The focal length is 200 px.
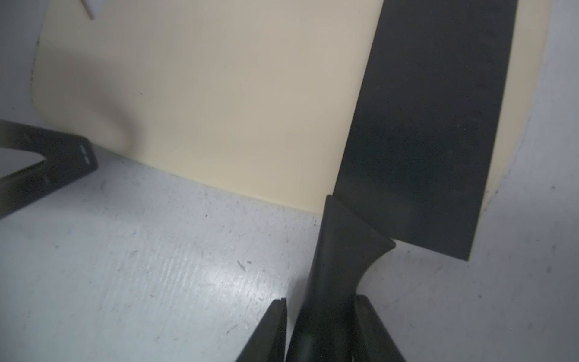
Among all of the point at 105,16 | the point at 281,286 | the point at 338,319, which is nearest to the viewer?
the point at 338,319

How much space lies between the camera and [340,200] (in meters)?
0.095

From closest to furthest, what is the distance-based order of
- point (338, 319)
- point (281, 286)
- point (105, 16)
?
point (338, 319)
point (281, 286)
point (105, 16)

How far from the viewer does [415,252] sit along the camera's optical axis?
90 millimetres

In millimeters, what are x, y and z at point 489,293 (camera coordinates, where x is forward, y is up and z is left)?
(92, -46, -88)

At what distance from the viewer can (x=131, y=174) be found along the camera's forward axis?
4.64 inches

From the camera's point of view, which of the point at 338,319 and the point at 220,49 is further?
the point at 220,49

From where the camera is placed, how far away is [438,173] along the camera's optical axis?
0.303 feet

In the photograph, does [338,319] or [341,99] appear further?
[341,99]

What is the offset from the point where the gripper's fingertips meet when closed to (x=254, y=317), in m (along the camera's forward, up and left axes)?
(0.007, -0.011, 0.025)

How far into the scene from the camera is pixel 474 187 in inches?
3.58

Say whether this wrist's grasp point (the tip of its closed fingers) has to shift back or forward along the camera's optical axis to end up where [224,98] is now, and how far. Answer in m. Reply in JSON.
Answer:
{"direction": "forward", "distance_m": 0.020}

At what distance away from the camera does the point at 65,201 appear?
122 millimetres

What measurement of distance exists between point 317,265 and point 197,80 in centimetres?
11.5

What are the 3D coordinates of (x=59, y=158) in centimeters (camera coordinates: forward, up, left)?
(8.8, 1.1, 10.3)

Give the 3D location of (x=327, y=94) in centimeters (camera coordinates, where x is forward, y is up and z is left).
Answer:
(10.8, 4.5, -1.7)

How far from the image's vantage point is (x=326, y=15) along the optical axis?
0.113 m

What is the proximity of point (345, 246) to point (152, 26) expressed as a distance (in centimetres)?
16.3

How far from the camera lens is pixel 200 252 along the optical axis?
109mm

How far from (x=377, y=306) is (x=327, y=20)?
13.9 cm

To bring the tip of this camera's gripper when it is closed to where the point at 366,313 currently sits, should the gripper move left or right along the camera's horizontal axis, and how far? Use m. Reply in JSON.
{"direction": "right", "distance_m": 0.021}

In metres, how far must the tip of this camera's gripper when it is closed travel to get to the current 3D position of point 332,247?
0.029

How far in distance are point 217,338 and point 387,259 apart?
9.2 cm

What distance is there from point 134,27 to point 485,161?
0.675ft

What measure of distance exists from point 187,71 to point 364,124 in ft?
0.343

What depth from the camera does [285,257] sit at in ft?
0.336
